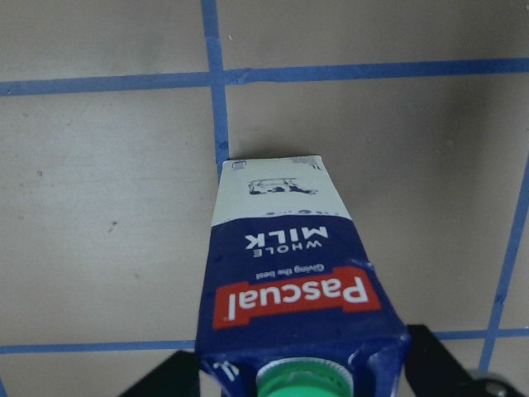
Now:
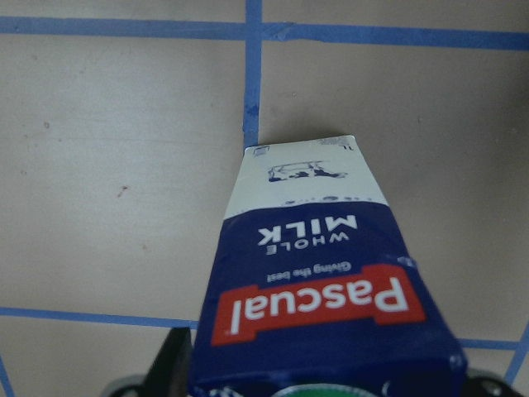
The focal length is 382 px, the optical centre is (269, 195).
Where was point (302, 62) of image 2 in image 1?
[262, 100]
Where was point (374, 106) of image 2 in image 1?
[328, 132]
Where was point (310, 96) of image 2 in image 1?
[272, 128]
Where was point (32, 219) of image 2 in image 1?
[31, 259]
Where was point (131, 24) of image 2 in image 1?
[109, 80]
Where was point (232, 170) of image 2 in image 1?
[210, 198]
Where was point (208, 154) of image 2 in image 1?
[187, 186]
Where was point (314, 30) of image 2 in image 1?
[269, 73]
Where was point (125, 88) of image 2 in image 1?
[108, 135]
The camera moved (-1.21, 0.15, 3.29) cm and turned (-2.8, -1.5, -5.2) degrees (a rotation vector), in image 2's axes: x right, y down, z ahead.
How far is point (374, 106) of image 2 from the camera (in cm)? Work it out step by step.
In image 1: (328, 132)
Lens distortion: small
With the camera's turn undone = (328, 132) rotated by (2.8, 1.5, 5.2) degrees = (345, 119)
Parallax in x = 345 − 374 = -29 px
Pixels from centre = 345 − 269 = 76 px
Depth = (focal length × move right − pixels from centre × move ahead) / parallax = (382 × (-1.21) − 76 × 3.29) / (-29) = (-462.22 − 250.04) / (-29) = -712.26 / (-29) = 24.6 cm
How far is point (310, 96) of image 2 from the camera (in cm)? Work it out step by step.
In image 1: (272, 128)
Lens distortion: small
With the camera's turn undone = (272, 128) rotated by (2.8, 1.5, 5.2) degrees = (289, 110)
Parallax in x = 289 − 310 = -21 px
Pixels from centre = 289 − 269 = 20 px
Depth = (focal length × move right − pixels from centre × move ahead) / parallax = (382 × (-1.21) − 20 × 3.29) / (-21) = (-462.22 − 65.8) / (-21) = -528.02 / (-21) = 25.1 cm
